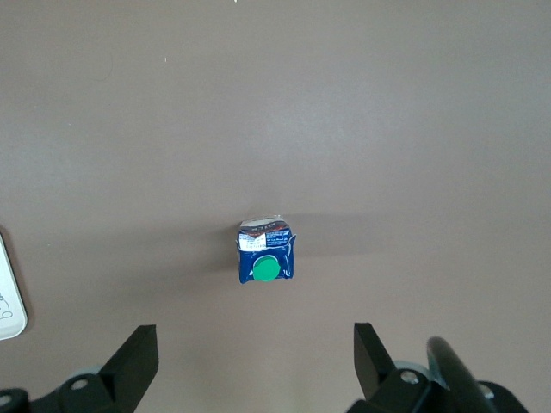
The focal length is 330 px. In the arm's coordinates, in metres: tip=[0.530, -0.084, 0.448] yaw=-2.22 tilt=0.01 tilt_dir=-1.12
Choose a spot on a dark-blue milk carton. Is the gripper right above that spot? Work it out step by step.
Dark-blue milk carton: at (264, 238)
Going straight down, the gripper lands at: (266, 234)
Error right in the image ≈ -0.002 m
Error up in the image ≈ -0.005 m
Image right, in the arm's axes = (cos(yaw), sin(yaw)) = (cos(-2.22), sin(-2.22)) = (-0.605, -0.797)
Image up, in the arm's axes = (-sin(yaw), cos(yaw)) = (0.797, -0.605)
Move = error right × image right + error up × image up = -0.002 × (-0.605, -0.797) + (-0.005) × (0.797, -0.605) = (-0.003, 0.005) m
New position = tip + move = (0.530, -0.084) + (-0.003, 0.005) = (0.527, -0.079) m
Distance to move = √((-0.003)² + 0.005²) = 0.006 m
Lined up (within 0.02 m)? 0.006 < 0.02, so yes
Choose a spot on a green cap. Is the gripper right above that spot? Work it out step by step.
Green cap: at (267, 267)
Going straight down, the gripper lands at: (266, 234)
Error right in the image ≈ 0.001 m
Error up in the image ≈ -0.041 m
Image right, in the arm's axes = (cos(yaw), sin(yaw)) = (cos(-2.22), sin(-2.22)) = (-0.605, -0.797)
Image up, in the arm's axes = (-sin(yaw), cos(yaw)) = (0.797, -0.605)
Move = error right × image right + error up × image up = 0.001 × (-0.605, -0.797) + (-0.041) × (0.797, -0.605) = (-0.033, 0.024) m
New position = tip + move = (0.530, -0.084) + (-0.033, 0.024) = (0.497, -0.060) m
Distance to move = √((-0.033)² + 0.024²) = 0.041 m
Lined up (within 0.02 m)? 0.041 ≥ 0.02, so no
